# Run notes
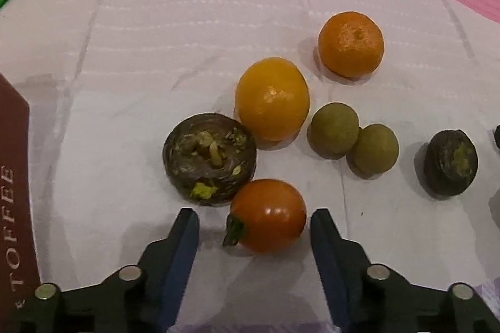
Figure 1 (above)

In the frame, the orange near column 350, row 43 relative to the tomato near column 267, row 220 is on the right.
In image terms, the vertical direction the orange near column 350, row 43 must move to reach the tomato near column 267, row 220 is down.
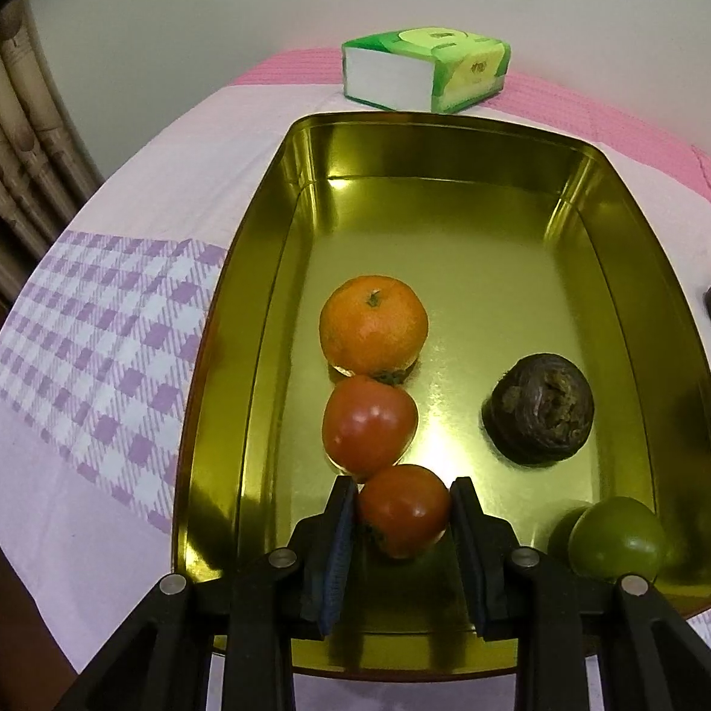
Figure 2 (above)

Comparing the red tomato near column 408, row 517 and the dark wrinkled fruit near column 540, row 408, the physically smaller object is the red tomato.
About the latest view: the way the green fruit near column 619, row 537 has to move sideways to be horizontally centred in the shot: left.
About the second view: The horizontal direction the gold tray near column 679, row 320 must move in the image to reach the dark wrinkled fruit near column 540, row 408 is left.
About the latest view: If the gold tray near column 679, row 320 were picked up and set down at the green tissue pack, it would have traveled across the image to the left.
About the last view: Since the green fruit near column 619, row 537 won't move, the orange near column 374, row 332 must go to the right in the image to meet it.
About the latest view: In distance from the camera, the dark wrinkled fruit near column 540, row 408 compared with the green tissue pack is closer.
